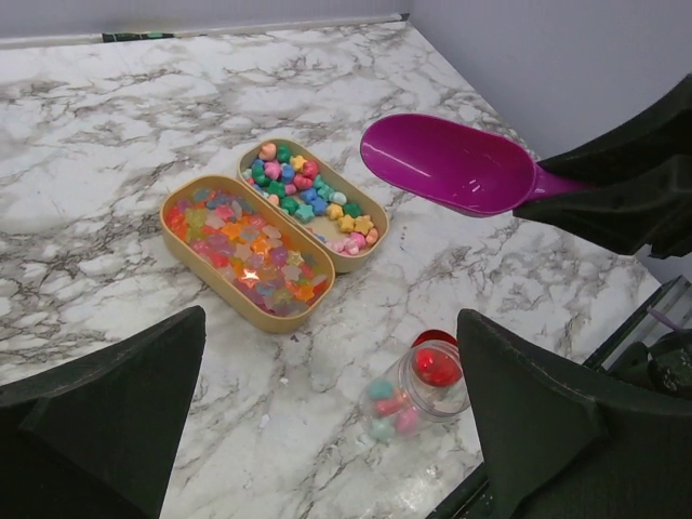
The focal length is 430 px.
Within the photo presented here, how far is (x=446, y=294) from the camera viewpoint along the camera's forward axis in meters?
0.538

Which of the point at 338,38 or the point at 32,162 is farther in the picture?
the point at 338,38

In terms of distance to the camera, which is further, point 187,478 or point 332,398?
point 332,398

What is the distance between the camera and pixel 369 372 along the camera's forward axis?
0.449 m

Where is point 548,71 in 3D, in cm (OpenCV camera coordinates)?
(35.3, -34.2, 74.4)

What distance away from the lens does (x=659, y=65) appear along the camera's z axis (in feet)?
2.048

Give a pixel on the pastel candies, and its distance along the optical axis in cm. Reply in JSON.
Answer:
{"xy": [308, 195], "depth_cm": 52.7}

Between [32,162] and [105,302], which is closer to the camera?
[105,302]

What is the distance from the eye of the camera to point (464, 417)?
0.457m

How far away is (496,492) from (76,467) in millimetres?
98

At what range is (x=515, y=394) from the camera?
0.320ft

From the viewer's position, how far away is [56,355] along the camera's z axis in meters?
0.364

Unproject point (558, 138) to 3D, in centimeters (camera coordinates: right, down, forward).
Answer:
(38.4, -23.1, 77.4)

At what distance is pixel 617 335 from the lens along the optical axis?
0.600 m

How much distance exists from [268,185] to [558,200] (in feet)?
1.111

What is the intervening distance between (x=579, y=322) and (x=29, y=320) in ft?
2.106

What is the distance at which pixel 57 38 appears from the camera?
558mm

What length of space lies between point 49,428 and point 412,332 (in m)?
0.441
